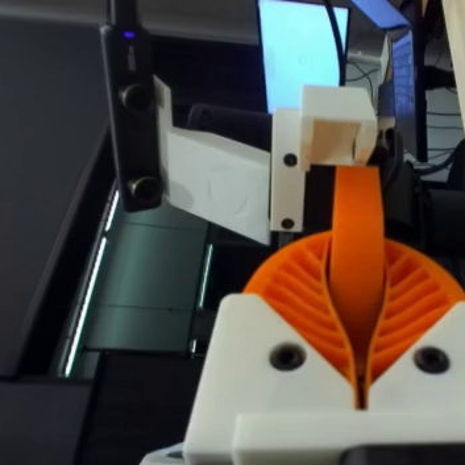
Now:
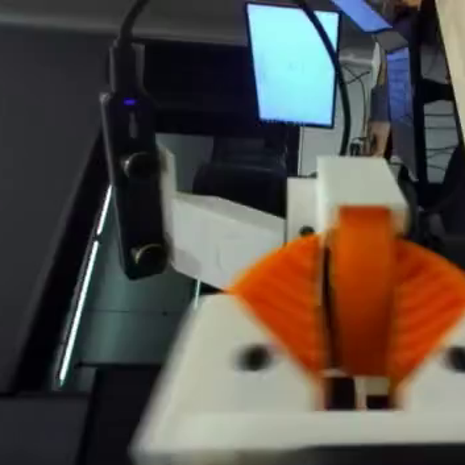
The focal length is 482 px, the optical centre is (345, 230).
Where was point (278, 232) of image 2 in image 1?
[264, 164]
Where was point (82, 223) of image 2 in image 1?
[91, 218]
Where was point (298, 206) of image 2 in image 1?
[281, 134]
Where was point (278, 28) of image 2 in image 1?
[290, 21]
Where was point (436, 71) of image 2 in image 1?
[442, 62]
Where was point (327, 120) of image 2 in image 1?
hidden
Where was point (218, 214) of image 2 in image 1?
[209, 147]
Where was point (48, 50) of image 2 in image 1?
[62, 43]
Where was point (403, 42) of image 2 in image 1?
[408, 27]
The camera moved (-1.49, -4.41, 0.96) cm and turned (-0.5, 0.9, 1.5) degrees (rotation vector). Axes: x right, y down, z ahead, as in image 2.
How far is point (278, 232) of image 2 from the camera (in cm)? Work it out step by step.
Match in image 1: (264, 164)
Lens distortion: small
Without the rotation = (264, 164) rotated by (0.5, -0.9, -1.5) degrees = (254, 162)
Parallax in y = 162 - 232 = -70 px
Pixels from centre = 162 - 230 = -68 px
Depth = (focal length · move down - pixels from centre · move ahead) / parallax = (482 · (-4.41) - (-68) · 0.96) / (-70) = (-2125.62 - (-65.28)) / (-70) = -2060.34 / (-70) = 29.4 cm
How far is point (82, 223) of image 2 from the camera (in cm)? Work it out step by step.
Match in image 1: (91, 218)
Lens distortion: small
Without the rotation = (91, 218) rotated by (0.5, -0.9, -1.5) degrees = (81, 220)
Parallax in y = 220 - 223 = -3 px, too small to triangulate
Estimated depth ≈ 280.7 cm
